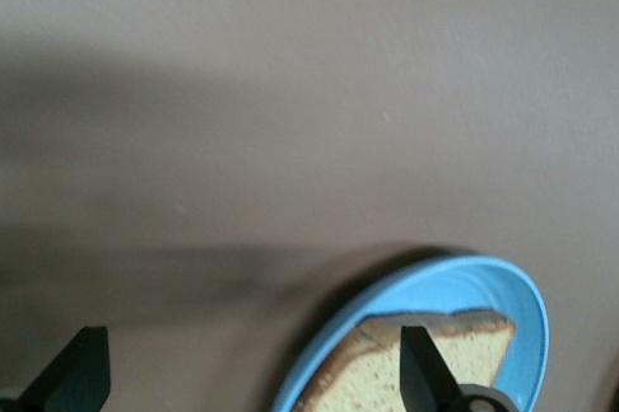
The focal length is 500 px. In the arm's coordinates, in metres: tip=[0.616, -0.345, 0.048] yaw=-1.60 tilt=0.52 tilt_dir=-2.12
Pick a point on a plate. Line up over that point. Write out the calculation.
Plate: at (446, 285)
Spot straight below the gripper: (210, 266)
Offset right in the picture ~ 0.127 m
Offset up in the picture ~ -0.047 m
Picture right, in the arm's axes = (cos(yaw), sin(yaw)) = (cos(-1.60), sin(-1.60)) = (-0.029, -1.000)
Picture up, in the arm's axes = (-sin(yaw), cos(yaw)) = (1.000, -0.029)
Move = offset right * picture right + offset up * picture up = 0.127 * (-0.029, -1.000) + (-0.047) * (1.000, -0.029) = (-0.051, -0.126) m
Goal = tip + move = (0.616, -0.345) + (-0.051, -0.126) = (0.565, -0.471) m
Distance to move = sqrt((-0.051)**2 + (-0.126)**2) = 0.136 m
Already lined up (within 0.02 m)? 0.136 >= 0.02, so no
